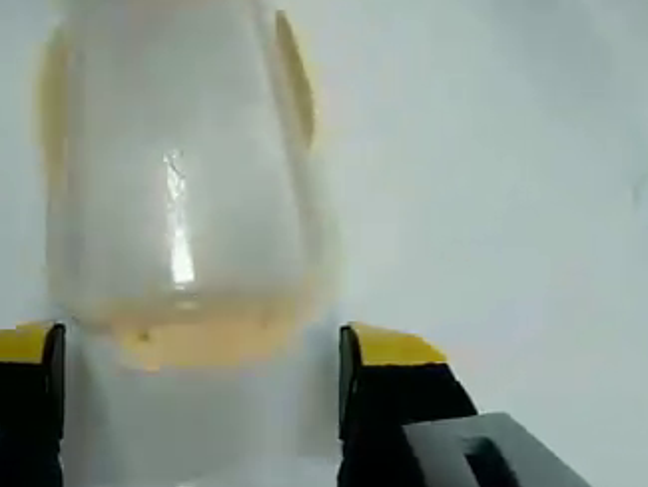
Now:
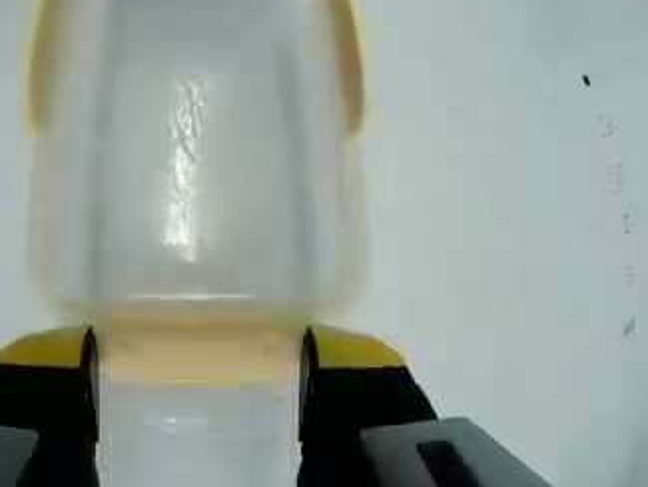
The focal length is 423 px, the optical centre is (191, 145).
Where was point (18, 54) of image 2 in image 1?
out of view
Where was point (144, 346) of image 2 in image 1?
moved
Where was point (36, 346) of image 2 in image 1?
on the gripper
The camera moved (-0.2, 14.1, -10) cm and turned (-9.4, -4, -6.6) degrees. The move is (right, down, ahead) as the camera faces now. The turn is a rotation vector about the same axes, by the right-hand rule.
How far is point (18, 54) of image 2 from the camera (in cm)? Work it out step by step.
Same point in image 1: out of view, so can't triangulate
Estimated depth ≈ 24.0 cm
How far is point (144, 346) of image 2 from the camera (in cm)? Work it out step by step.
Same point in image 1: it moved, so can't triangulate
Estimated depth ≈ 11.5 cm
